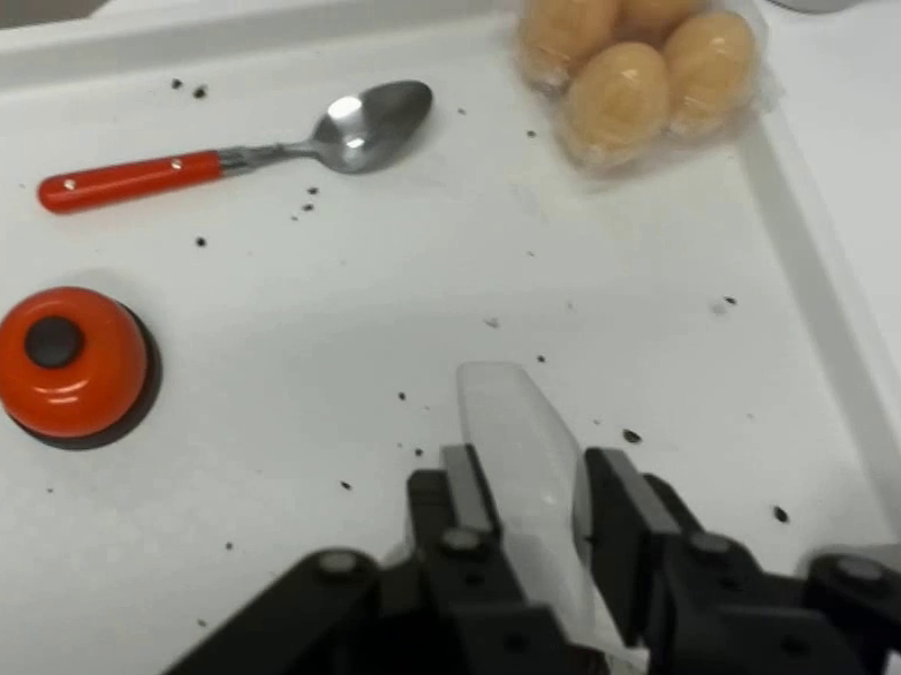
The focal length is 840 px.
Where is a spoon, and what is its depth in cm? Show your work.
Pixel: (371, 119)
Opposite edges: (82, 209), (427, 113)
Size in pixels = sqrt((427 - 82)^2 + (209 - 113)^2) = 358 px
Physical size ≈ 16.9 cm
Distance from the camera = focal length * physical size / size in pixels = 840 * 16.9 / 358 = 39.7 cm
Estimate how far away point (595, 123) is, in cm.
38.6
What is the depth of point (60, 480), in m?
0.363
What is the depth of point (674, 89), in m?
0.384
